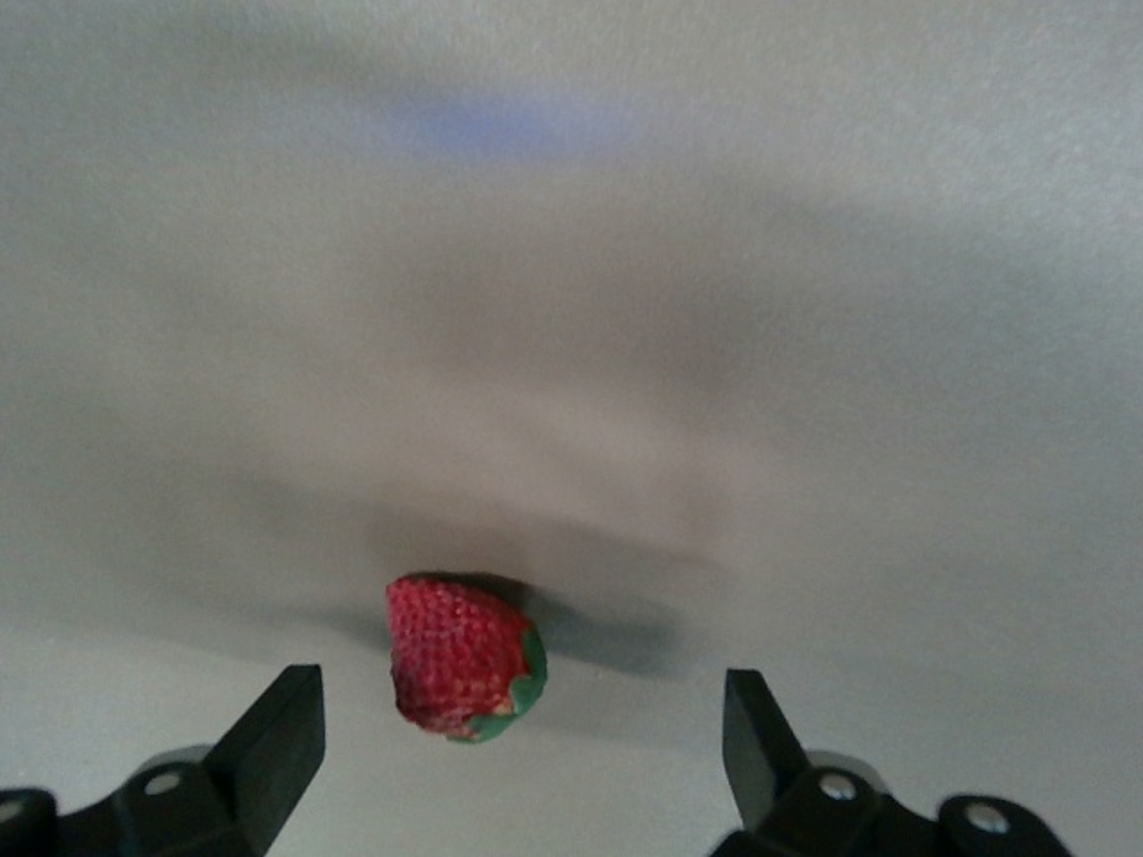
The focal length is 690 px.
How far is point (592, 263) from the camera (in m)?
0.128
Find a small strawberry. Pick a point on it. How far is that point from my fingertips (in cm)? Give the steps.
Where the fingertips would meet: at (530, 682), depth ≈ 16.4 cm
Small strawberry: at (470, 665), depth ≈ 13.9 cm
Forward = object depth - fingertip depth = 13.9 - 16.4 = -2.5 cm
Right of the fingertips ≈ -1.0 cm
Down from the fingertips ≈ -1.3 cm
Distance = √(forward² + right² + down²) = √((-2.5)² + (-1.0)² + (-1.3)²) = 3.0 cm
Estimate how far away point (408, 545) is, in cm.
15.6
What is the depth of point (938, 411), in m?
0.139
